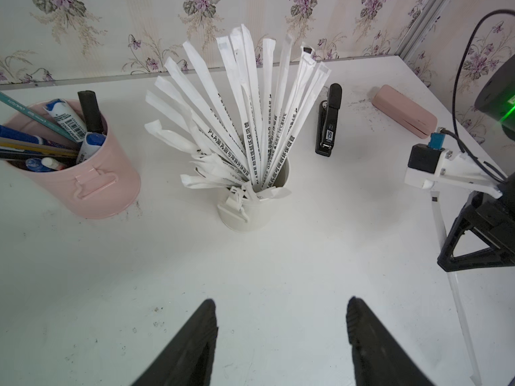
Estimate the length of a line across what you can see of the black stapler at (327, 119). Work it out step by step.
Physical span ≈ 15.0 cm
Edges: (322, 155), (333, 83)
Apparent span = √((333 − 322)² + (155 − 83)²) = 73 px
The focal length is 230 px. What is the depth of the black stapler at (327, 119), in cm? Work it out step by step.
Depth = focal length × physical span / apparent span = 230 × 15.0 / 73 = 47.3 cm
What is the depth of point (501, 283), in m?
0.42
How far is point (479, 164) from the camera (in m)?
0.24
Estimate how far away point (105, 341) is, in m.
0.25
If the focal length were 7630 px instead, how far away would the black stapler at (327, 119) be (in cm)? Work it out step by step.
Depth = focal length × physical span / apparent span = 7630 × 15.0 / 73 = 1567.8 cm
